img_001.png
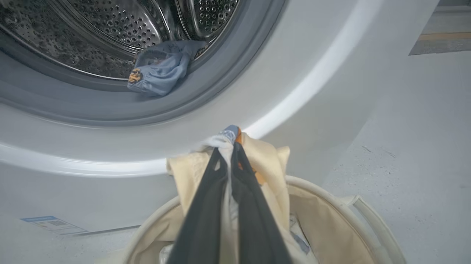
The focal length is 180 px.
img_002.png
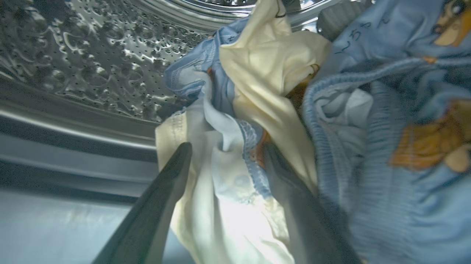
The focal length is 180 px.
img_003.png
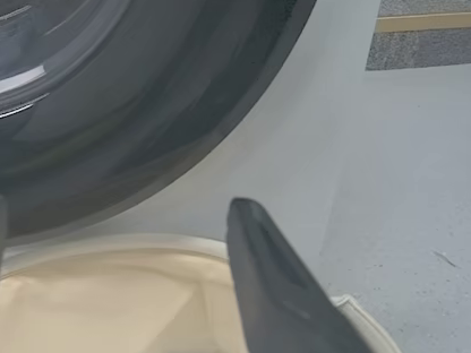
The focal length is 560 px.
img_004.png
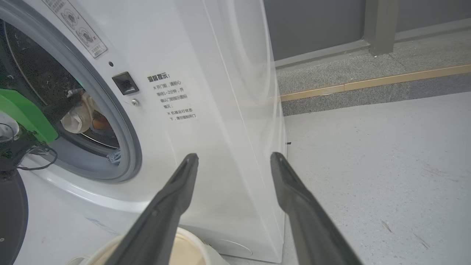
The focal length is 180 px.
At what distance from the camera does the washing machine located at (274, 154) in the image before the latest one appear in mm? 457
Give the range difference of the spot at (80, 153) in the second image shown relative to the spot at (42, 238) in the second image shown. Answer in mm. 24
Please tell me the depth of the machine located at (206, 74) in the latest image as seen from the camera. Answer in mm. 155
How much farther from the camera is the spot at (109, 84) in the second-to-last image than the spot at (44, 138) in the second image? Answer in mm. 256
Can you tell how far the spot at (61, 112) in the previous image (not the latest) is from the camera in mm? 362
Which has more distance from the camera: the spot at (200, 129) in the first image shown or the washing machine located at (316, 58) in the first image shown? spot at (200, 129) in the first image shown
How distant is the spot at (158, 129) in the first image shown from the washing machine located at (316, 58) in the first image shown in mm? 200
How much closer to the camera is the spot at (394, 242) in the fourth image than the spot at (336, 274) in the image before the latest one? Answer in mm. 353
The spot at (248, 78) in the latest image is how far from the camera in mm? 270
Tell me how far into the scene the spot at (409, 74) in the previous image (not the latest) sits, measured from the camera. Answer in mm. 1233
